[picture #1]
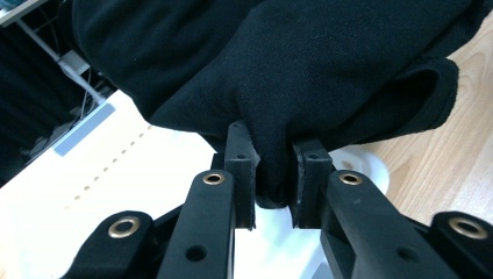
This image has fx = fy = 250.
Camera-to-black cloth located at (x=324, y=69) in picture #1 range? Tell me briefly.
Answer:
Its depth is about 3.3 inches.
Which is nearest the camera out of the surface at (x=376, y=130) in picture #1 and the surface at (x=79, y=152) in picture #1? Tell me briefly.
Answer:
It's the surface at (x=376, y=130) in picture #1.
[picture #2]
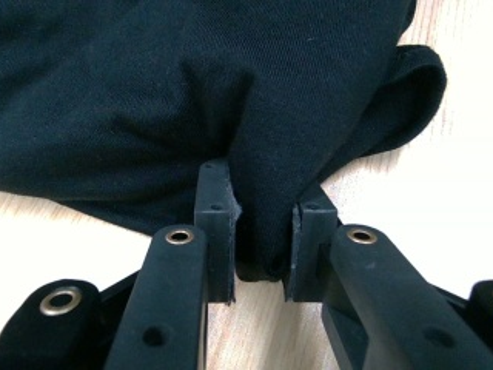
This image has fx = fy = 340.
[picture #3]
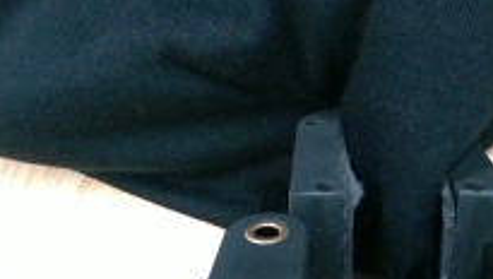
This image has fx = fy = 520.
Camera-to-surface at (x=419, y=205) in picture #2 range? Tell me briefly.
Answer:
Maybe 4.4 inches.
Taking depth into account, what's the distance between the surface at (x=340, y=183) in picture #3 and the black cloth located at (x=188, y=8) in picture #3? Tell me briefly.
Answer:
Straight line: 1.8 inches.
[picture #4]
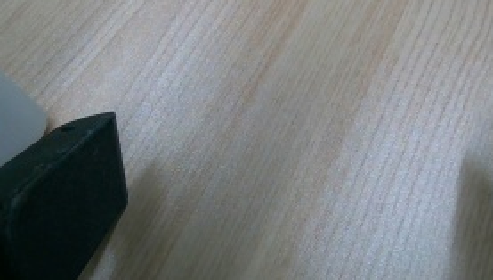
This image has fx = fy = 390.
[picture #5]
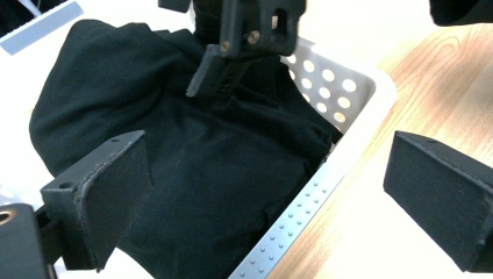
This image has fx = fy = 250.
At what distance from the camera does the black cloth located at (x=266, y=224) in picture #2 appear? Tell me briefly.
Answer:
I'd say 3.3 inches.
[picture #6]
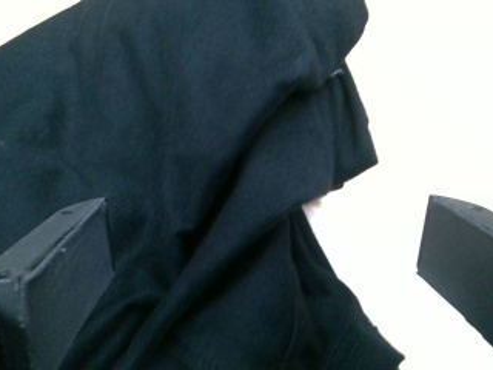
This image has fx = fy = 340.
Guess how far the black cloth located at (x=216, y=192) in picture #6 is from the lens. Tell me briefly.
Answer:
Estimated at 4.0 inches.
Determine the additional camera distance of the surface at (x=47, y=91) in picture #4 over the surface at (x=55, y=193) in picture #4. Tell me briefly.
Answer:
1.9 inches.
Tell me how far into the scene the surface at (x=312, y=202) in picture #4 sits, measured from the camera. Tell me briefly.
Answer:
Its depth is about 3.8 inches.
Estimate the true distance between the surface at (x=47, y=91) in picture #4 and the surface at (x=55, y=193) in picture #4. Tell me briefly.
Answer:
It comes to 2.3 inches.
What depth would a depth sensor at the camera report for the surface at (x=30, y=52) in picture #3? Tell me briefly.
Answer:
4.6 inches.
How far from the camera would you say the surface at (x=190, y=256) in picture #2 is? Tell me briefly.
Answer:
It's 2.6 inches away.
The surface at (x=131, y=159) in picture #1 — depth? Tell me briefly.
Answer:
I'd say 13.0 inches.
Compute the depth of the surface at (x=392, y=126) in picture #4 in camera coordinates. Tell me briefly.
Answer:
Its depth is about 4.0 inches.
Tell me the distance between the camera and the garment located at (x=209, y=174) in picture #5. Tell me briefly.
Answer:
6.4 inches, roughly.
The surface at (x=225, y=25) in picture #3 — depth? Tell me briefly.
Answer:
Around 3.7 inches.
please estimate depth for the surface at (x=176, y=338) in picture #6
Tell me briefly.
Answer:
I'd say 3.9 inches.
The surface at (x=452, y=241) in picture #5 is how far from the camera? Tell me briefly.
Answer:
Roughly 2.6 inches from the viewpoint.
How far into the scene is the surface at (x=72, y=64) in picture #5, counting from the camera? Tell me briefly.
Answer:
Roughly 7.1 inches.
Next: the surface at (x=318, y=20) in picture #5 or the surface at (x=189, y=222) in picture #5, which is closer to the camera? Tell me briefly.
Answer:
The surface at (x=189, y=222) in picture #5 is closer.
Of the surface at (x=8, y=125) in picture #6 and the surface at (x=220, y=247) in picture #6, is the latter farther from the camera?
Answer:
no
